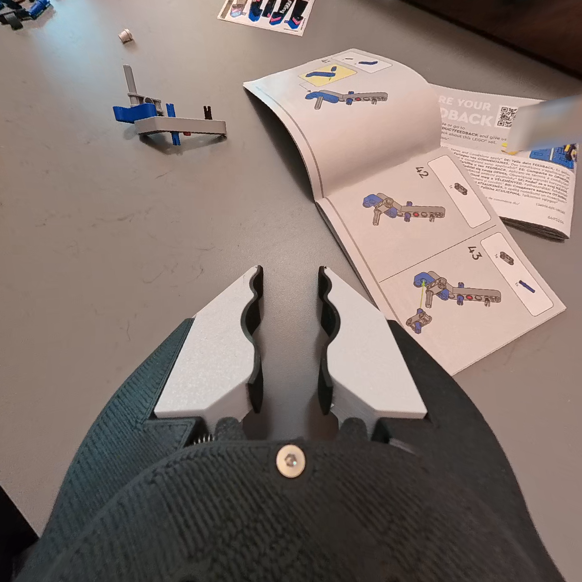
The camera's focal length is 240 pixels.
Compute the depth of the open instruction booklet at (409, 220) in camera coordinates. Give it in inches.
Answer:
Approximately 6.3 in.
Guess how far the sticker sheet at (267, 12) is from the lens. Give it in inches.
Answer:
8.7 in, roughly.
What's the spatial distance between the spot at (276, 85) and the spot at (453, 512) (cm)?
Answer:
About 24.5 cm.
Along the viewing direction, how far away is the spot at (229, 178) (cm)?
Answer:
I'd say 17.5 cm.
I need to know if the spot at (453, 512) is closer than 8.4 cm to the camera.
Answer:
Yes
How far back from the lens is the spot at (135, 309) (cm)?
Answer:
The depth is 14.7 cm.
